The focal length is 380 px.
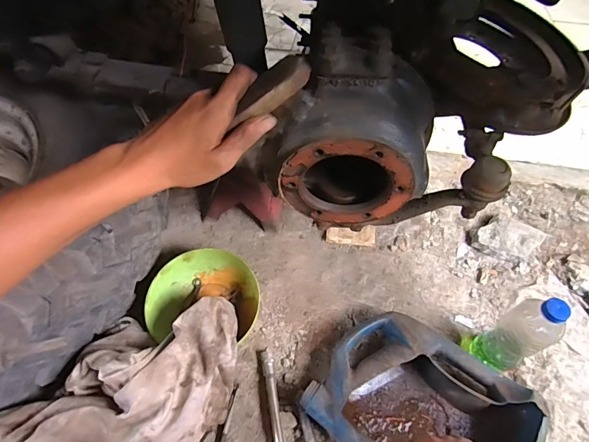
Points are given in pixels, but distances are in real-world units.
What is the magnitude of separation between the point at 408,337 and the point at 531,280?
1.069 ft

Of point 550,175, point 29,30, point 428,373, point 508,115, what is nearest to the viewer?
point 508,115

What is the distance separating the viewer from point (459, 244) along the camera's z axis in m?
0.798

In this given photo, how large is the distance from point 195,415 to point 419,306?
44.7cm

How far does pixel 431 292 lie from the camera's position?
2.483ft

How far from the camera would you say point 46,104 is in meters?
0.681

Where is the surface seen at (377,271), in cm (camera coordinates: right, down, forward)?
(16.9, 10.3, 76.9)

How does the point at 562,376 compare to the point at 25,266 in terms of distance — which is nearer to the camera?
the point at 25,266

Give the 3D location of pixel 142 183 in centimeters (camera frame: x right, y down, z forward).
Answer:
(-13.2, -3.3, 33.1)

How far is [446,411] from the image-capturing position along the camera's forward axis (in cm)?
63.1

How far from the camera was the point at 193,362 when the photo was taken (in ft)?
1.828

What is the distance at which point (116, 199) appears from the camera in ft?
1.058

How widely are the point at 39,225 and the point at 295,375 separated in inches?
19.84

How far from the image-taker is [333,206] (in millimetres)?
448

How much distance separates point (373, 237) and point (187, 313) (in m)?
0.403

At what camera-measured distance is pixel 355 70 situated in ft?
1.154

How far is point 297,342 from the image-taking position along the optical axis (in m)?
0.703

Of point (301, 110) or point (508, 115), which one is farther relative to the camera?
point (508, 115)

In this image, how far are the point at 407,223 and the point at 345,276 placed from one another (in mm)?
187

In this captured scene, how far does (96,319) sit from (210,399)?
22.2 centimetres

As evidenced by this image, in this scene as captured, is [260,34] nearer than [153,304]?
Yes

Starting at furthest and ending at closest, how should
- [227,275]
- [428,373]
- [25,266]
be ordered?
1. [227,275]
2. [428,373]
3. [25,266]

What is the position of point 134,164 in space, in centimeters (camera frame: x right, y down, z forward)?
(-13.7, -4.8, 32.5)
